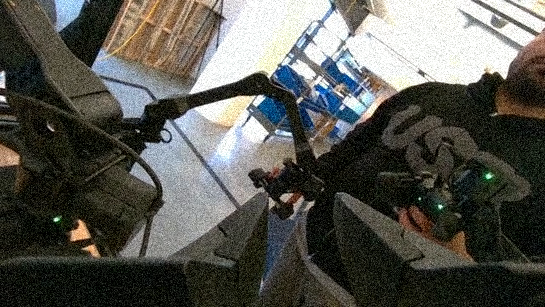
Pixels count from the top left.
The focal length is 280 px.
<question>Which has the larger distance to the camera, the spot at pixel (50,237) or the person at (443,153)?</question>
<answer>The farther one is the person at (443,153).</answer>
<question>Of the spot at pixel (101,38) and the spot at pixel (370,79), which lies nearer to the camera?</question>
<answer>The spot at pixel (101,38).</answer>
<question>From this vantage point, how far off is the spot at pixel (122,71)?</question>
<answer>Looks like 3.05m.</answer>
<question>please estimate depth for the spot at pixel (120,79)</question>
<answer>I'd estimate 2.88m.</answer>
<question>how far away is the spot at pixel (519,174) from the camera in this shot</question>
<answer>0.42m.</answer>
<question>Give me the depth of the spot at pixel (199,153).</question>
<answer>2.80m from the camera.</answer>
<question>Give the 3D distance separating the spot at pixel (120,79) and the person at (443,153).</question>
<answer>About 3.18m, straight-line.</answer>
